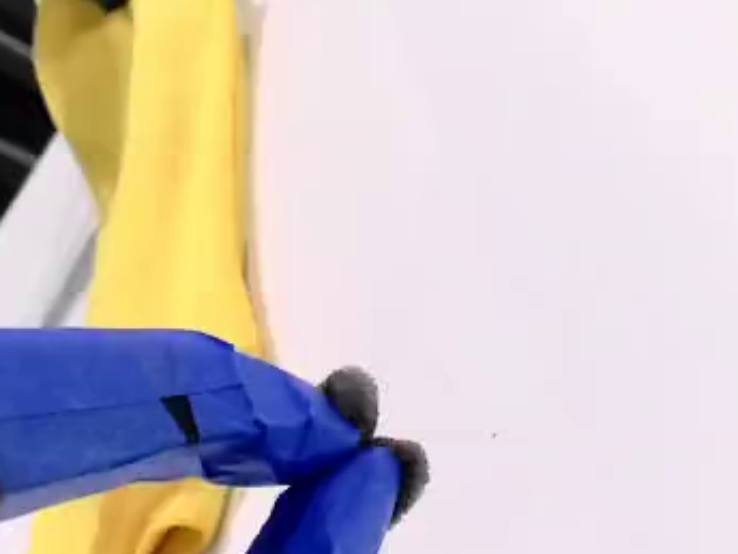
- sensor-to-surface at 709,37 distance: 175 mm
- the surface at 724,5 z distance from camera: 175 mm
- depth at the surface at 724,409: 143 mm
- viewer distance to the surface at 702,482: 142 mm
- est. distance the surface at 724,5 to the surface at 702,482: 88 mm
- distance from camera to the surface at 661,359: 157 mm
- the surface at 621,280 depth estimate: 172 mm
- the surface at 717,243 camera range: 155 mm
